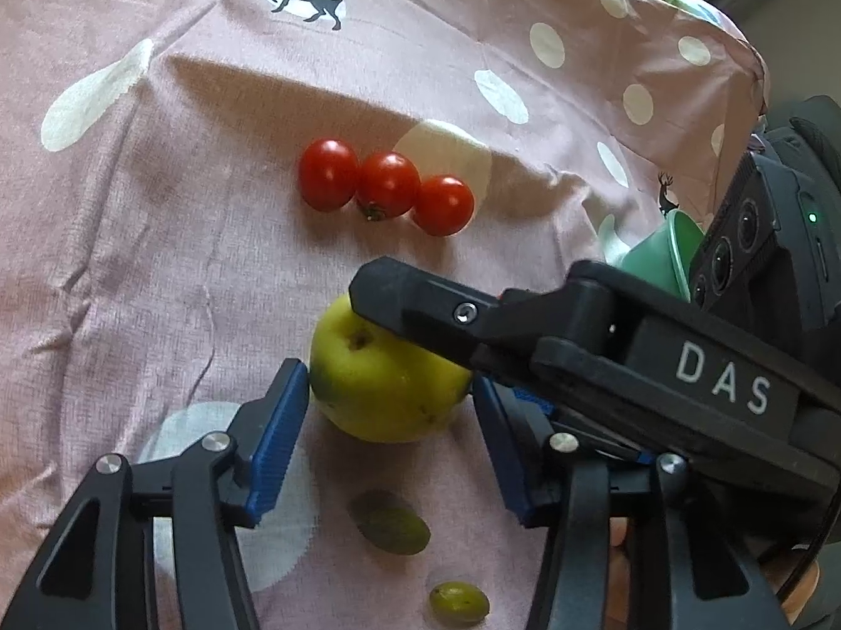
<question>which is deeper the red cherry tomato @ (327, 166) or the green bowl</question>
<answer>green bowl</answer>
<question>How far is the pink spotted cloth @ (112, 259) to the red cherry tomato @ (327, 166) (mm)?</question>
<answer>93</answer>
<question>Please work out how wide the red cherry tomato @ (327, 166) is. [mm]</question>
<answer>26</answer>
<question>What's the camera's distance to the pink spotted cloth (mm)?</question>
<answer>96</answer>
